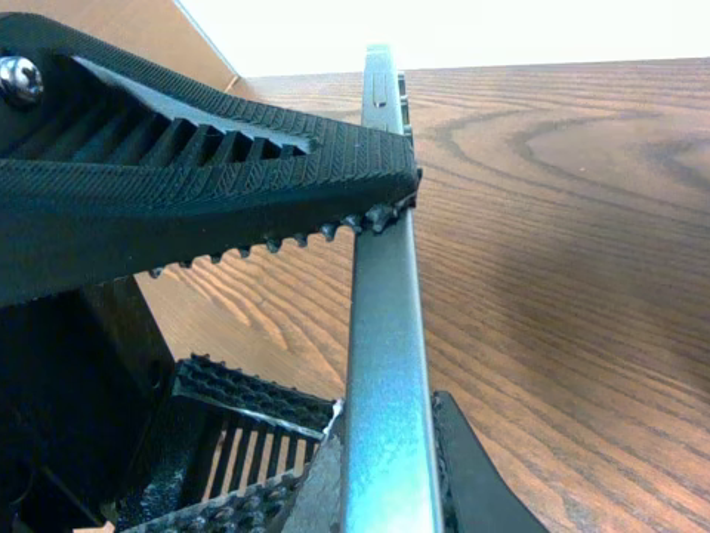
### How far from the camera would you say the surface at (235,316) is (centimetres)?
Approx. 46.5cm.

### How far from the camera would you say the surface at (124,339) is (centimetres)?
Approx. 12.7cm.

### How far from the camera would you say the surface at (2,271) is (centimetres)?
Approx. 5.2cm.

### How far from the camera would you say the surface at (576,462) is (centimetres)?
Approx. 24.4cm.

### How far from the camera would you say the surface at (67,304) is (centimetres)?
Approx. 11.0cm.

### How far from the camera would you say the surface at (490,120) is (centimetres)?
Approx. 43.6cm.

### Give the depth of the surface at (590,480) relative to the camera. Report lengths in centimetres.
Approx. 23.7cm.

